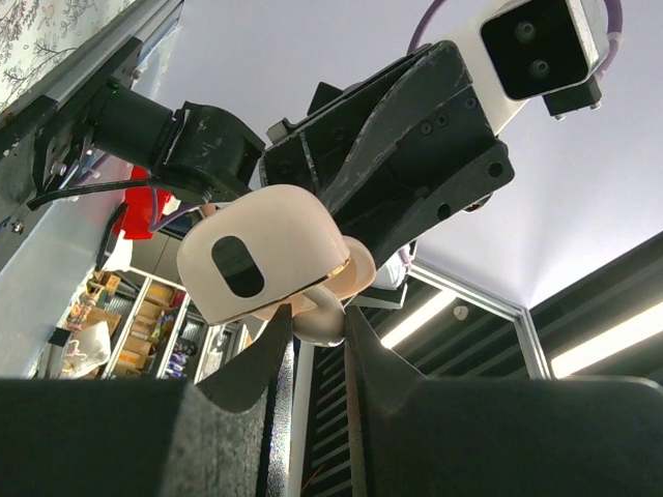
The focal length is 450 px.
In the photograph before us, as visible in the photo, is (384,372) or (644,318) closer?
(384,372)

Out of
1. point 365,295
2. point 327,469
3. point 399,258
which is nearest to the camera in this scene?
point 399,258

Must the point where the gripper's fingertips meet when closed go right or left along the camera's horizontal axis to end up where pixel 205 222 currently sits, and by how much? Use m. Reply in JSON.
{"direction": "left", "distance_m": 0.033}

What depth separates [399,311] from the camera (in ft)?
12.625

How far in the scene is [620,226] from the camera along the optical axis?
0.862m

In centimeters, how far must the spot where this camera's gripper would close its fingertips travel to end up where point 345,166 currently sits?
5.8

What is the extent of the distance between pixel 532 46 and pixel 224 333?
451.9cm

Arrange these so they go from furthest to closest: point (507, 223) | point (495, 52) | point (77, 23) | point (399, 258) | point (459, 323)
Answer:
point (459, 323) → point (507, 223) → point (399, 258) → point (77, 23) → point (495, 52)

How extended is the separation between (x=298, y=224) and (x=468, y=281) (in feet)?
3.176

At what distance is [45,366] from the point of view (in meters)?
0.746

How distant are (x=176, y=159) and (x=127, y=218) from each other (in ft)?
1.856

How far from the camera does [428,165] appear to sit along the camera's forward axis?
219mm

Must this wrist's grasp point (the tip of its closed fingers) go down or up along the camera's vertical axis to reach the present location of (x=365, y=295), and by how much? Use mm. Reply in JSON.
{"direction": "down", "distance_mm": 37}

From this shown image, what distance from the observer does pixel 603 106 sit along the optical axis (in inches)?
26.89

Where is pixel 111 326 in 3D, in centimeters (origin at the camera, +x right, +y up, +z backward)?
(-190.5, -67.7, -381.5)

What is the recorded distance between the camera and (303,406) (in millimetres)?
4963

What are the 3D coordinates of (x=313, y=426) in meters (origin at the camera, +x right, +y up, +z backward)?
(-0.200, -1.959, -4.878)

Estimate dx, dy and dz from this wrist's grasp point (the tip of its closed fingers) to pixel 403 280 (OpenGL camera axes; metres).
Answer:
(0.090, -0.018, -0.391)

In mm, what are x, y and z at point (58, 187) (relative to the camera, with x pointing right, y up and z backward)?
(-232, 51, -374)

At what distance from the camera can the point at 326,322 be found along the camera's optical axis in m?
0.141

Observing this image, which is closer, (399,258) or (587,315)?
(399,258)

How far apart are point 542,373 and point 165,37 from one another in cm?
94.2

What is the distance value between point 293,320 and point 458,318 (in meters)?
3.307

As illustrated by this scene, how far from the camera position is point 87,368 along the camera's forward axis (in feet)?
9.856

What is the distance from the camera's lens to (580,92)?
208 mm

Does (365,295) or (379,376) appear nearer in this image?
(379,376)

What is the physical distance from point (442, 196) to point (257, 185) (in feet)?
0.904
